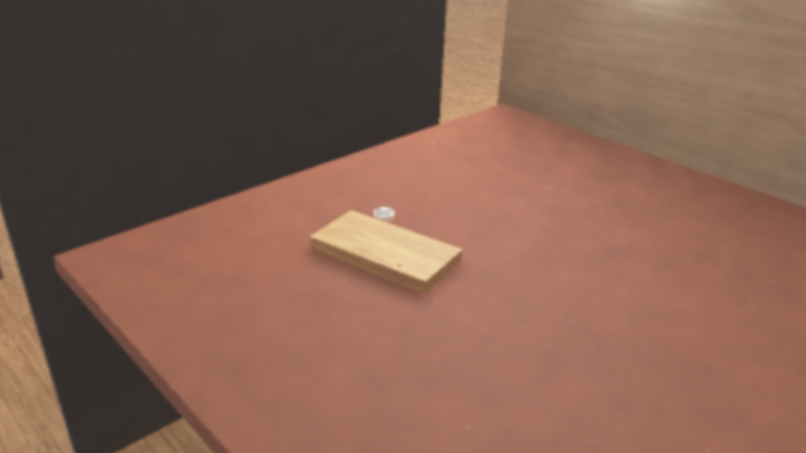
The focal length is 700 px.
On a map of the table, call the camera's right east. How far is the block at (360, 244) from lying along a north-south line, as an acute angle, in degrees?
approximately 58°

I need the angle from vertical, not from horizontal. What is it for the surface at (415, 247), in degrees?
approximately 90°

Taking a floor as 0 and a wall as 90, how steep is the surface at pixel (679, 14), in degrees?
approximately 90°

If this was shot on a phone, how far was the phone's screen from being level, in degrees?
approximately 60°

